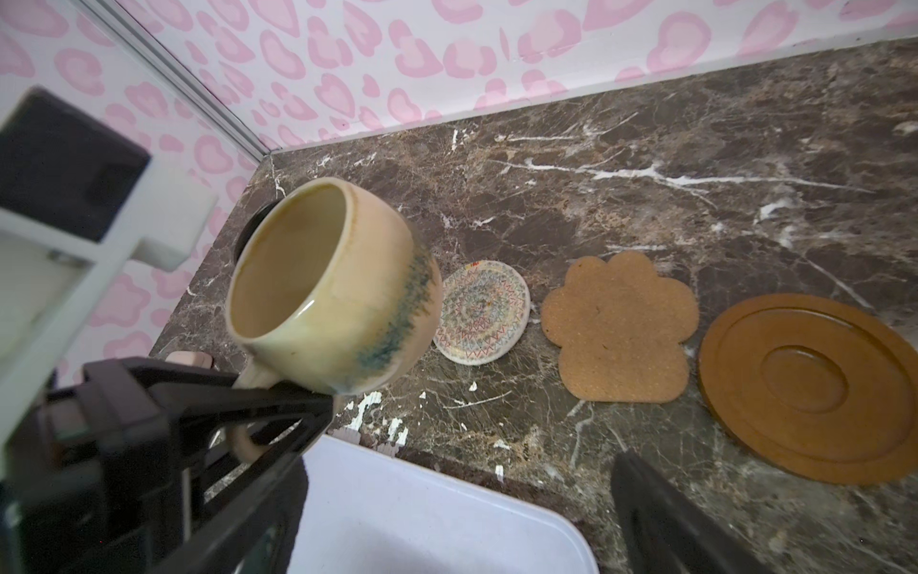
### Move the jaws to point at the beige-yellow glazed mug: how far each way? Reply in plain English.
Roughly 45 millimetres to the left and 31 millimetres up.

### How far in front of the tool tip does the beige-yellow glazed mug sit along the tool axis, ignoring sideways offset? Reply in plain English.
Roughly 51 millimetres.

